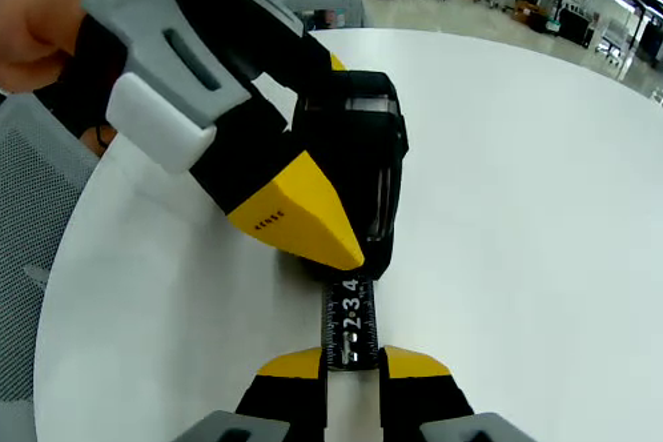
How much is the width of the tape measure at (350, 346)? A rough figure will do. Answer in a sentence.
The real-world width of the tape measure at (350, 346) is close to 23mm.
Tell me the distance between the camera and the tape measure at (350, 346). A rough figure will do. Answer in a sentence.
From the viewpoint of this photo, the tape measure at (350, 346) is 111mm away.
